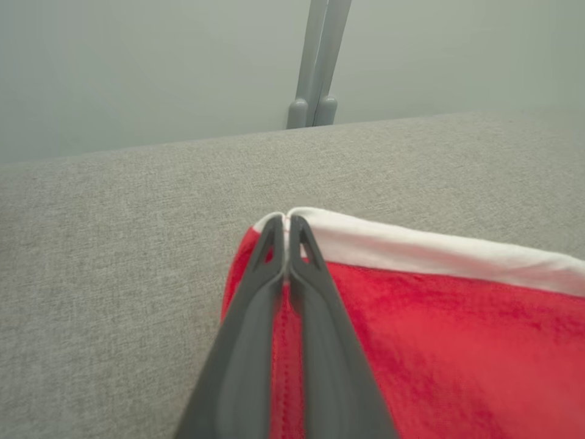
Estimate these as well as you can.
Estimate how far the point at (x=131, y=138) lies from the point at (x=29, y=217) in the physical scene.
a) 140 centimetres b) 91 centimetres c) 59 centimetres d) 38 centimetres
d)
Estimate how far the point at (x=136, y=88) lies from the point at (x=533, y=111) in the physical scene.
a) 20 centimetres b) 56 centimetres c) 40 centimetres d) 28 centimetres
b)
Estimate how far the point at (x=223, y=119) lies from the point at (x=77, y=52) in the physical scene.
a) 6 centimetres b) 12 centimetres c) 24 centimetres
c)
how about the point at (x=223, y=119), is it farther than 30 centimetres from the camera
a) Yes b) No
a)
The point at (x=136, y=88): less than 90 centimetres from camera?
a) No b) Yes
b)
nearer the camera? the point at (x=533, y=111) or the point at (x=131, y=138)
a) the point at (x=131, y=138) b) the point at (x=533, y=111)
b)
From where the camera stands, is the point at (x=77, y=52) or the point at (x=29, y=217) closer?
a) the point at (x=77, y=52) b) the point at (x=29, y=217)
b)
